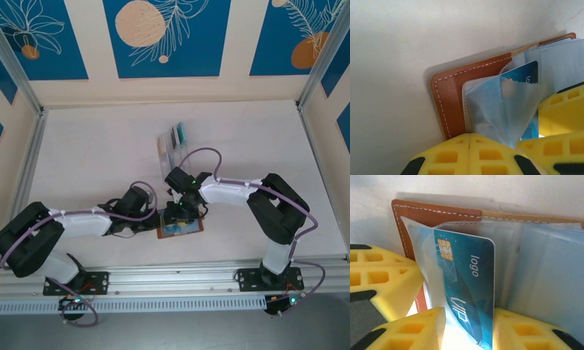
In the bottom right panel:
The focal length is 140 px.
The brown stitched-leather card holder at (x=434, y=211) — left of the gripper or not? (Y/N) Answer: Y
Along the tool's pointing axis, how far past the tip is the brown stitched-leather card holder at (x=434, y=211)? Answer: About 0.010 meters
